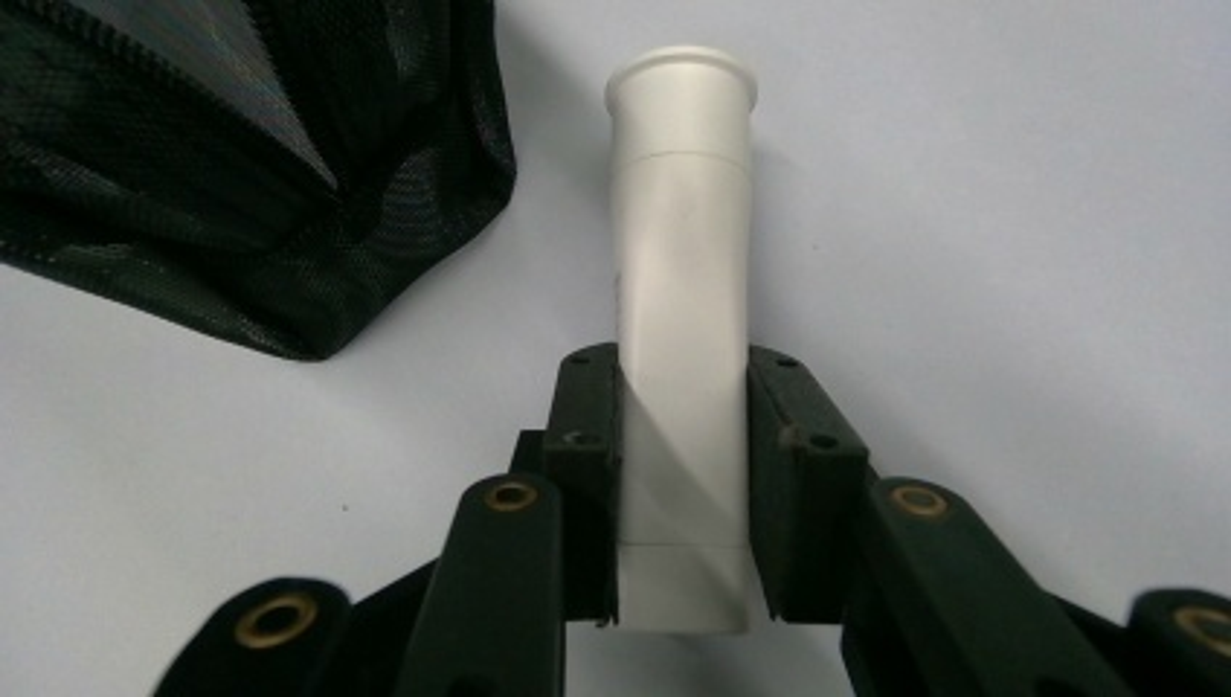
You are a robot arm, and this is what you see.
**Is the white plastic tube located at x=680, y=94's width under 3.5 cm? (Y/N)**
Y

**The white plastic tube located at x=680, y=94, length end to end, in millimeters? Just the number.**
78

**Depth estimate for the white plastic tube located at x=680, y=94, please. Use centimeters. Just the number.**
8.6

